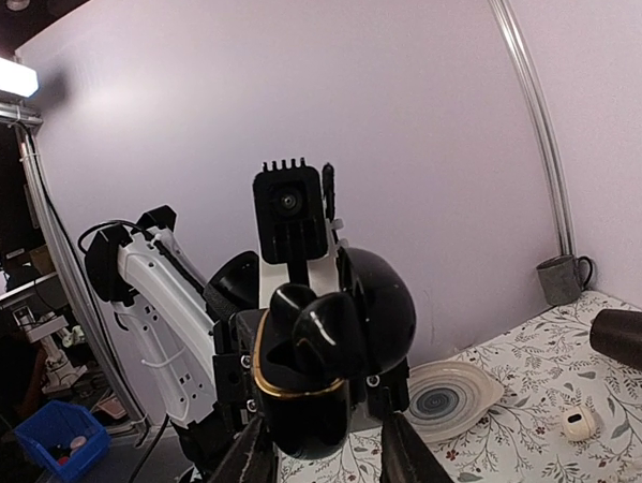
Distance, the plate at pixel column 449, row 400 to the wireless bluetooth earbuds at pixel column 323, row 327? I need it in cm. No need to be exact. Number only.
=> 54
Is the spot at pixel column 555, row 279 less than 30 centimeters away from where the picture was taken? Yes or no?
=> No
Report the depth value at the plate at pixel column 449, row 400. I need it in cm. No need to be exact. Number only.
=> 51
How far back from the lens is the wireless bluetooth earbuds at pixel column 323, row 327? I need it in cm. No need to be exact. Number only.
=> 7
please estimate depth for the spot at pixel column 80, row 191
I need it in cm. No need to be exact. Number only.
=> 62
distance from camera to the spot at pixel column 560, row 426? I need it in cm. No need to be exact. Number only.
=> 37
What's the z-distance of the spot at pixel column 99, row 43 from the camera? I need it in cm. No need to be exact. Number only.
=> 57
